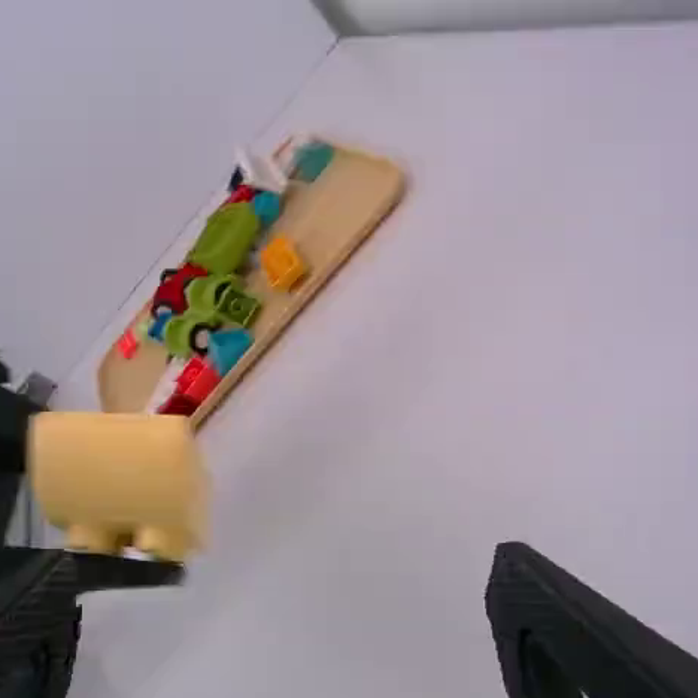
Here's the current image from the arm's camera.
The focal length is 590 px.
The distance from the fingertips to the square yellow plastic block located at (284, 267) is 43.4 cm.
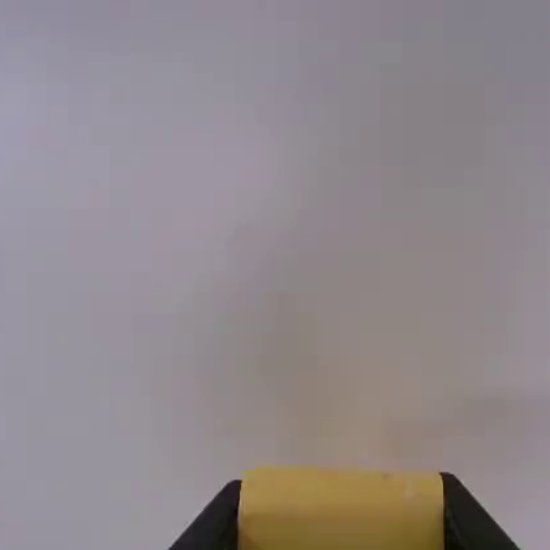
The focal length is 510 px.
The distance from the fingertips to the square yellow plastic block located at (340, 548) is 1.6 cm.
